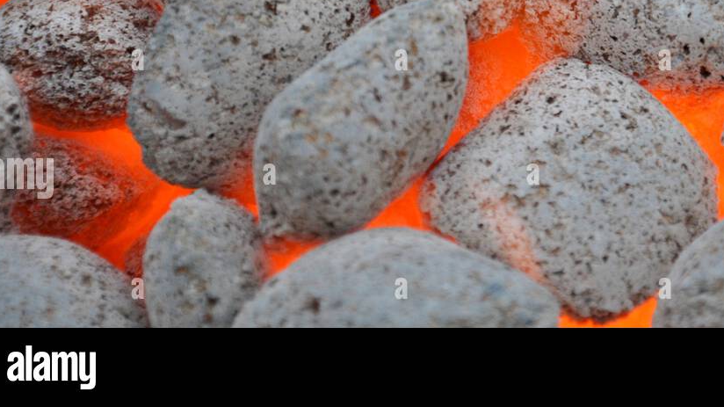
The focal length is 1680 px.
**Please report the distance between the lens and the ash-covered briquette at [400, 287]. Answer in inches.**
Roughly 11.8 inches.

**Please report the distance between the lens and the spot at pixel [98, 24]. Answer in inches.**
Roughly 14.7 inches.

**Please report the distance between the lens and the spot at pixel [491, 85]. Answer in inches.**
Roughly 14.7 inches.

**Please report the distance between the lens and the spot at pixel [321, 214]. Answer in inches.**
Roughly 12.6 inches.

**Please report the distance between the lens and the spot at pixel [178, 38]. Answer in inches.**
Roughly 13.2 inches.

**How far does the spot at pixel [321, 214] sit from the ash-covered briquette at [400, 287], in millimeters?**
Around 28 millimeters.

